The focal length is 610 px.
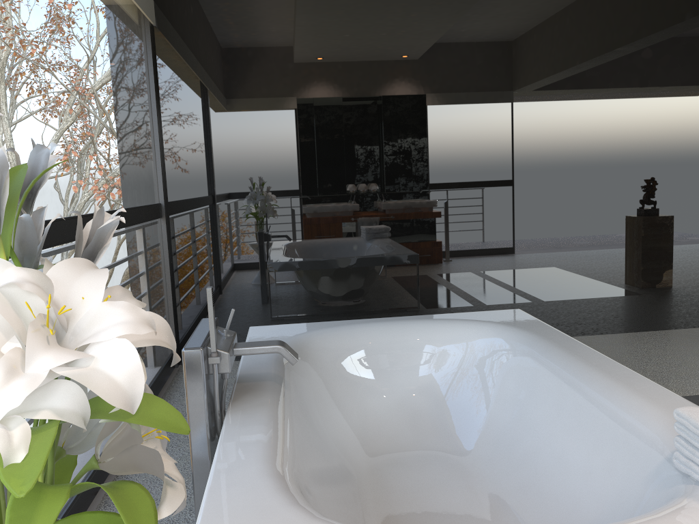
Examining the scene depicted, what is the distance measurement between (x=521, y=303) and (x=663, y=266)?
1.07 m

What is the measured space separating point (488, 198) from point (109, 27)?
162 inches

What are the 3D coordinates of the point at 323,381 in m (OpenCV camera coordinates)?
(-0.11, 0.54, 2.59)

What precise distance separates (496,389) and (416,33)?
2457 millimetres

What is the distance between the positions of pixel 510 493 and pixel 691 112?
3304 millimetres

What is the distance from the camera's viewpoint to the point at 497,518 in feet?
6.63

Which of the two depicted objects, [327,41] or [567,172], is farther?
[567,172]

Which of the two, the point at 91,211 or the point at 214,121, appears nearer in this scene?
the point at 91,211

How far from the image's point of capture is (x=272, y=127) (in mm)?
3916

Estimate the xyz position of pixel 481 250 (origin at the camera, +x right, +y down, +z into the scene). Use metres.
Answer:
(0.91, -0.04, 4.15)

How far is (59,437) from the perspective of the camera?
768 millimetres

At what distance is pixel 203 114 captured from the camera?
387cm

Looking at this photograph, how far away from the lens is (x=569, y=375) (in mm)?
2081

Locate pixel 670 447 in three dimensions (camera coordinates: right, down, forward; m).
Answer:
(0.80, 0.48, 1.51)

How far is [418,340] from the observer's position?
2.76 m

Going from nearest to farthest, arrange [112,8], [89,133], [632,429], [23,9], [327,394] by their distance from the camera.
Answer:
[632,429] < [327,394] < [23,9] < [112,8] < [89,133]

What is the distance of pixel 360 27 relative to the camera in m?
3.90

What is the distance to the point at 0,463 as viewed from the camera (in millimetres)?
556

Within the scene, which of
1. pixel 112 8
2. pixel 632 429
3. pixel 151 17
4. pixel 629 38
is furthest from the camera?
pixel 112 8

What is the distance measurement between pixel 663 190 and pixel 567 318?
3.67 ft

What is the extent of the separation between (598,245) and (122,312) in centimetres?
409

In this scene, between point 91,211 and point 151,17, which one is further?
point 151,17

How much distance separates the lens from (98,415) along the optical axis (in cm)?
69
